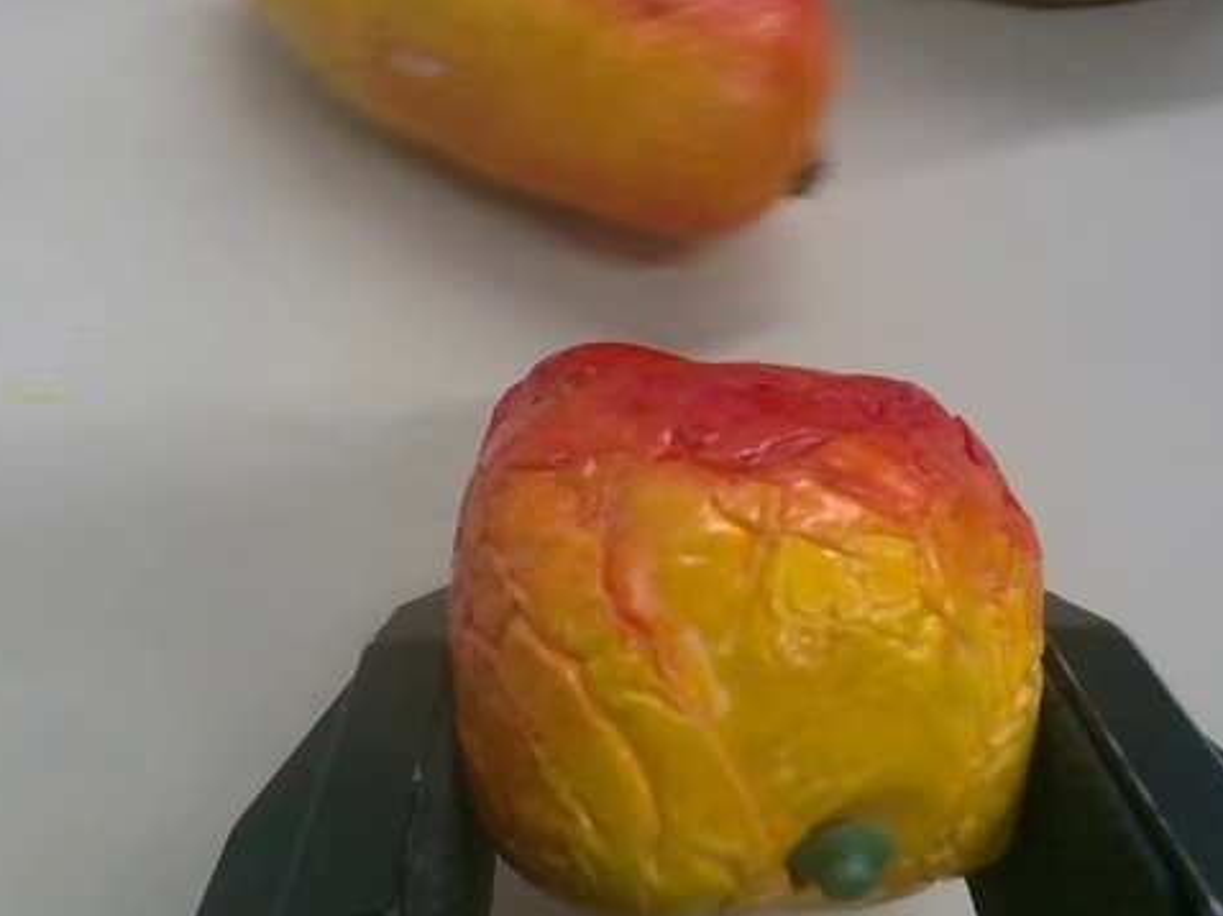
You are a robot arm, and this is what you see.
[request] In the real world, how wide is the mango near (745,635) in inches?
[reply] 1.6
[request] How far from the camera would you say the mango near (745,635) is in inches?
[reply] 2.5
